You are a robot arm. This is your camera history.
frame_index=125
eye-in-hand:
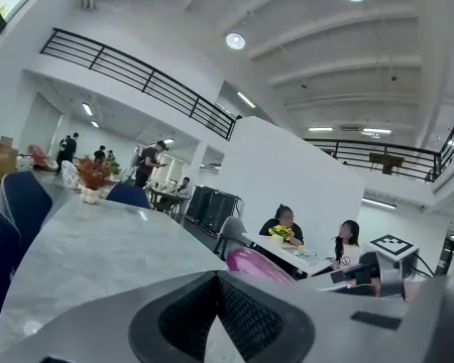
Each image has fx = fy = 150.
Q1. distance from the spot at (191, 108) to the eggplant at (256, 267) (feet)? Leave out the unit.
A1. 16.4

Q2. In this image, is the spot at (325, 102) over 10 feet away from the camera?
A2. yes

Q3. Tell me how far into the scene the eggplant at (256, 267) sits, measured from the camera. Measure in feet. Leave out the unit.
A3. 0.6

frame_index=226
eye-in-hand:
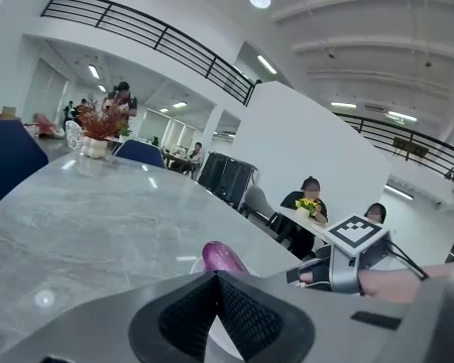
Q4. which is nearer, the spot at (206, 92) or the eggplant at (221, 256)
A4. eggplant at (221, 256)

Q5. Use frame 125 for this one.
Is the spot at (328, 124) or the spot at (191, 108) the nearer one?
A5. spot at (191, 108)

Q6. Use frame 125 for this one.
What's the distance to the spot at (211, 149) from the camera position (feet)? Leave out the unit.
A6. 17.1

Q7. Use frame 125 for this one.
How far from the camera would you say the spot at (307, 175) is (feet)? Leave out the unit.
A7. 9.7

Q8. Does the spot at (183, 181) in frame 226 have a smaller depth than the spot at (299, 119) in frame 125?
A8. yes

